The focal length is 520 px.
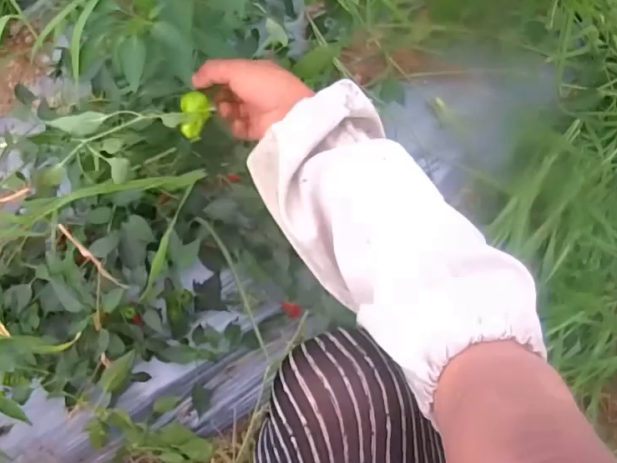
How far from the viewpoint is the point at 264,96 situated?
0.45 meters

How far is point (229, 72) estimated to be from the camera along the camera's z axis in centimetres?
45.7

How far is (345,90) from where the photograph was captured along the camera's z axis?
1.329ft

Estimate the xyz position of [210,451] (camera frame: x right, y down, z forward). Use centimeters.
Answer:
(-11.8, 27.9, 60.5)

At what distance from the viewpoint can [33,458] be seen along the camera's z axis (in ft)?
1.83

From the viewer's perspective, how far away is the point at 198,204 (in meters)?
0.61

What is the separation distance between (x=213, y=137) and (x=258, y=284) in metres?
0.20

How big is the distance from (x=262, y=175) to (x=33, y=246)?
0.38 metres

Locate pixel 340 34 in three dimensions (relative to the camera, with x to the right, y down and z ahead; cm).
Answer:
(7.3, -34.2, 85.7)

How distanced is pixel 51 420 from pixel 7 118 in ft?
1.74

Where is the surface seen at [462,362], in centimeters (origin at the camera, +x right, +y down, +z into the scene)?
(9.7, 7.4, 29.7)

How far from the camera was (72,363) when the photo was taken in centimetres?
53.6

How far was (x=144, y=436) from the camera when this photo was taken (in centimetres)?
60.3

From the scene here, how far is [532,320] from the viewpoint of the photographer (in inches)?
12.03

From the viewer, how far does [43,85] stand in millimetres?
784
